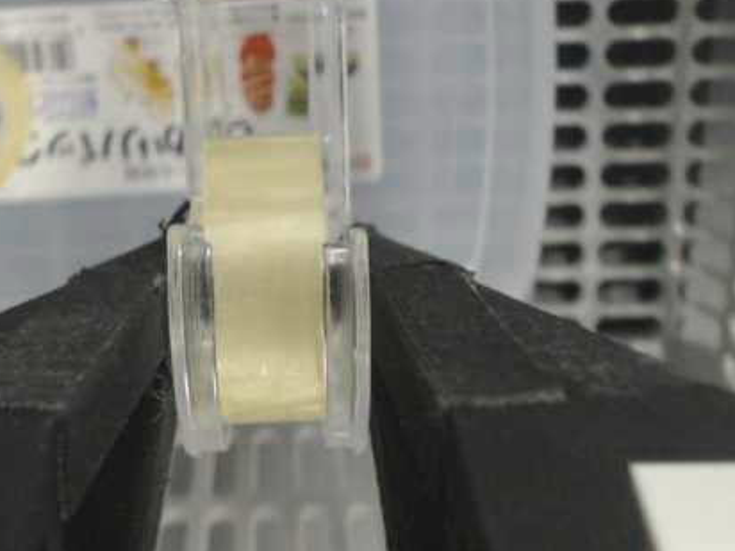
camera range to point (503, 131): 12.7 inches.
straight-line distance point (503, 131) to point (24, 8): 5.3 inches.
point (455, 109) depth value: 12.5 inches.
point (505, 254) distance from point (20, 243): 5.5 inches.
